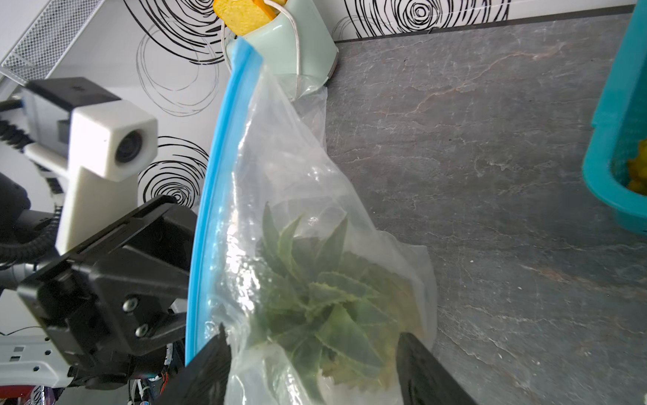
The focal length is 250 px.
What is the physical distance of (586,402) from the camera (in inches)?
8.45

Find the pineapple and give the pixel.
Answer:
[322,297]

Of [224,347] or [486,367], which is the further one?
[486,367]

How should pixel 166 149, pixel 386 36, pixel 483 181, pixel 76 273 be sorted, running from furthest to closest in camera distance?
1. pixel 166 149
2. pixel 386 36
3. pixel 483 181
4. pixel 76 273

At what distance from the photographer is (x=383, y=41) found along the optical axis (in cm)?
53.7

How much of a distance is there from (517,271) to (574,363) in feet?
0.258

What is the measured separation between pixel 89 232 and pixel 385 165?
1.193 ft

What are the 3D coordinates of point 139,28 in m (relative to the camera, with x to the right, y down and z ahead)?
(-0.415, -0.365, 0.542)

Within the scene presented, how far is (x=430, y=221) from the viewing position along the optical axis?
0.336 meters

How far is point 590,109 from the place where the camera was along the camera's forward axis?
299 mm

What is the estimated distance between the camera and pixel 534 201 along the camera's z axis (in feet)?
0.951

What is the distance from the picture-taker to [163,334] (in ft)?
0.487

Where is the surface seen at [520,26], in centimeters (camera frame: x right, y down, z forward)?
(29.6, -24.7, 38.8)

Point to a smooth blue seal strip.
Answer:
[210,197]

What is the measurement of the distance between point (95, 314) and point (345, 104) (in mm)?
486

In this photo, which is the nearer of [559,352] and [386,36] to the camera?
[559,352]

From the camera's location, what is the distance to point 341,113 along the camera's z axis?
1.681ft

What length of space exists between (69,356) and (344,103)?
50.7cm

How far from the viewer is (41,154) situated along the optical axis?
0.119 meters
